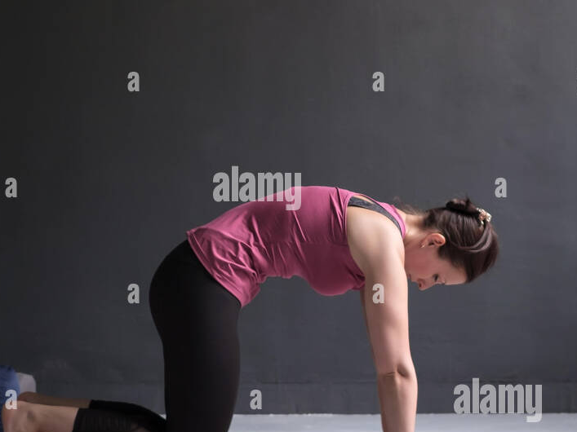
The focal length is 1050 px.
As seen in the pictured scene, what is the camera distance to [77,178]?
4.31m

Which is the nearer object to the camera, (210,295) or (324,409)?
(210,295)

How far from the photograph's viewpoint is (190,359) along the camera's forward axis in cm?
260

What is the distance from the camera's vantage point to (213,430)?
264 cm

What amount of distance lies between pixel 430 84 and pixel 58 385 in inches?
78.0

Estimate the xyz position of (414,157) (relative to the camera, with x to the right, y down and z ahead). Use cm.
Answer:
(52, -24, 438)

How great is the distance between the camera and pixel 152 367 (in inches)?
168

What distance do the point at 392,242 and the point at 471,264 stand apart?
21 centimetres

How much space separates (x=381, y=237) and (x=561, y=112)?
2102 millimetres

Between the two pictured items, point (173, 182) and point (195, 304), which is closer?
point (195, 304)

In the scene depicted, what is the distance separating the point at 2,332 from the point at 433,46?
2.14 metres

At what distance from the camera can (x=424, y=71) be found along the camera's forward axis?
173 inches

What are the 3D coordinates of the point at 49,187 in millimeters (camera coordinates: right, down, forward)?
(-989, -116, 4298)

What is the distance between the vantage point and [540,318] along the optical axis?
4.35 meters

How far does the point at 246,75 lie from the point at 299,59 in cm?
23

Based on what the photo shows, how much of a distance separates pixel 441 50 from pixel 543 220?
2.71 ft

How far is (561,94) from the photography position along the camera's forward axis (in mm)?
4409

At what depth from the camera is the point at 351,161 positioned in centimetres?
436

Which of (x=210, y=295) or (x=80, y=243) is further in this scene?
(x=80, y=243)

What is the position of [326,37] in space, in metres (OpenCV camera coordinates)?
(0.16, -0.75, 4.38)

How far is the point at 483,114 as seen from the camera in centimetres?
439
